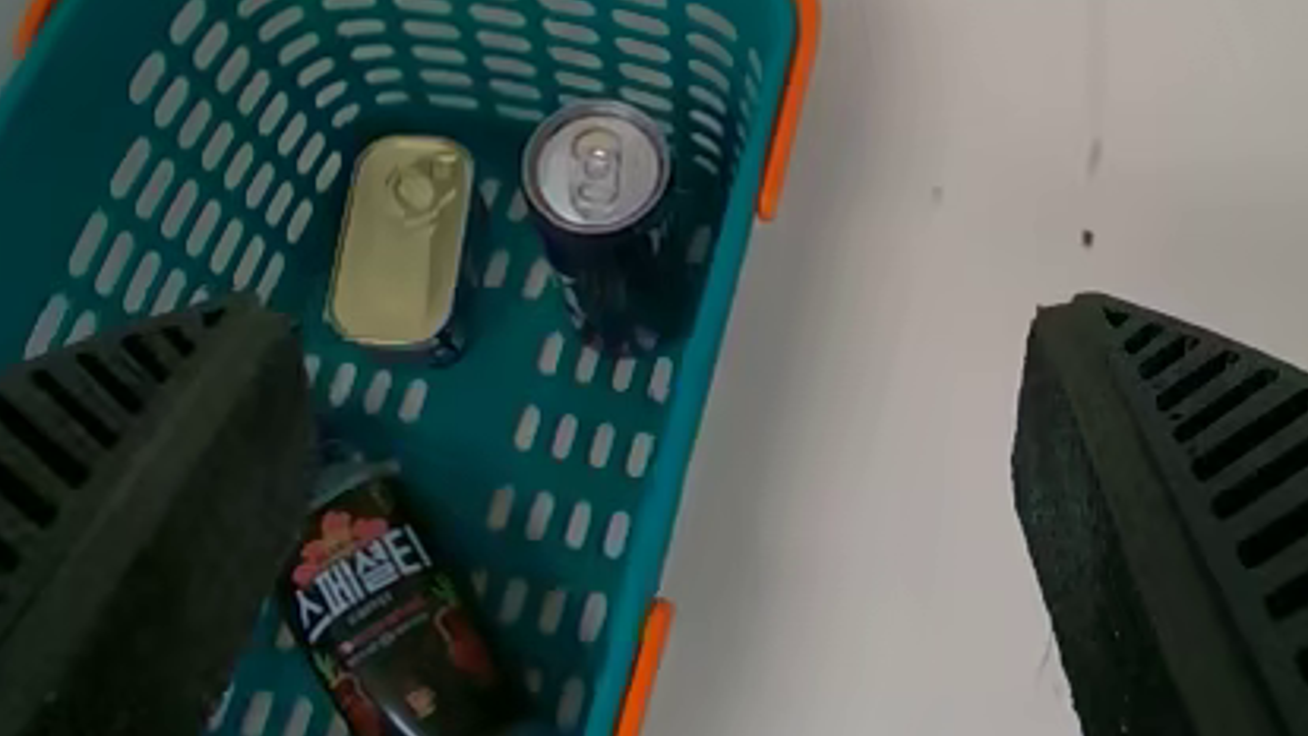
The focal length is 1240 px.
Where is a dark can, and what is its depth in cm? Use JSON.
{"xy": [383, 623], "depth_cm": 47.3}
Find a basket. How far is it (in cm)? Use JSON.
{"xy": [263, 1], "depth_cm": 52.6}
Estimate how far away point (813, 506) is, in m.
0.423
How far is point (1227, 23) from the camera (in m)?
0.500
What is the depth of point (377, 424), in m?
0.575
